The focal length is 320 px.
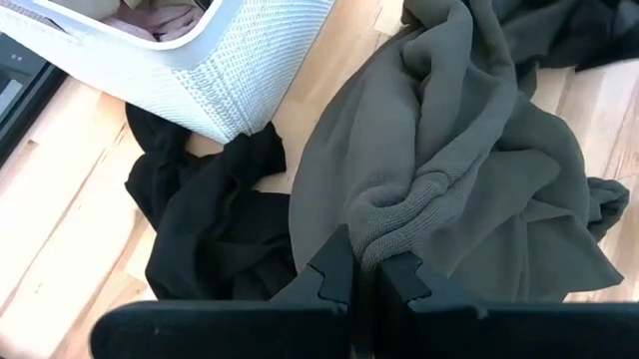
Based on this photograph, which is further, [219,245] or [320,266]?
[219,245]

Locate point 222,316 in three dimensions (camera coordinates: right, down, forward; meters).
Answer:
(-0.011, 0.014, 0.034)

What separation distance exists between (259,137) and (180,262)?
0.146 meters

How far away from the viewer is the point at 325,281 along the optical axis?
2.52 inches

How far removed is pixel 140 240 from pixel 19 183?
157mm

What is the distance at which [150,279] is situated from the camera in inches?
10.84

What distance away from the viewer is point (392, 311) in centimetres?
6.5

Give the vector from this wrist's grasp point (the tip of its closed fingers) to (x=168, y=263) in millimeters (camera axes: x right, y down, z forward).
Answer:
(-134, 46, 149)

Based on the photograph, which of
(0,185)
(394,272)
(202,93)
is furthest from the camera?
(0,185)

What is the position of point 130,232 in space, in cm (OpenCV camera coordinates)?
(-21.1, 5.5, 35.4)

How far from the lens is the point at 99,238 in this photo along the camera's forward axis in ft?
1.152

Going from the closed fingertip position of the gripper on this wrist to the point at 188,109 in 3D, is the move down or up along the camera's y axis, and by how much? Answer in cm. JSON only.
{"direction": "up", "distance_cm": 8.4}

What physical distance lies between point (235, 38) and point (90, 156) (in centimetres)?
27.0

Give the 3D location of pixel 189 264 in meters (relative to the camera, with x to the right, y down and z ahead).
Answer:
(-0.105, 0.065, 0.254)

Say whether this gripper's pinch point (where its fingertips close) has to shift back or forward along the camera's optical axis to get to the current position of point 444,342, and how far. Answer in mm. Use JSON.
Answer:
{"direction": "back", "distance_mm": 65}

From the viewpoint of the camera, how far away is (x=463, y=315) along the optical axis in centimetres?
3.9

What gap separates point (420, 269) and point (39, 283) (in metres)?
0.427

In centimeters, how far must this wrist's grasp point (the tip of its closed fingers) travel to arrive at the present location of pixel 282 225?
19.2

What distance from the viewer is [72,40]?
228 mm

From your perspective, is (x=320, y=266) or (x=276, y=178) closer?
(x=320, y=266)

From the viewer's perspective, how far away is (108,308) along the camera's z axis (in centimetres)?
33.5

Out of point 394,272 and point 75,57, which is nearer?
point 394,272

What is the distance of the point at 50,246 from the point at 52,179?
7.6 cm

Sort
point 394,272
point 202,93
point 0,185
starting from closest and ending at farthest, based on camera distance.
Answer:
point 394,272, point 202,93, point 0,185

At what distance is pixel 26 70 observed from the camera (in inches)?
15.46

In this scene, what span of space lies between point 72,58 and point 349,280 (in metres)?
0.344

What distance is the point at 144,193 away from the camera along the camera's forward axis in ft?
1.105
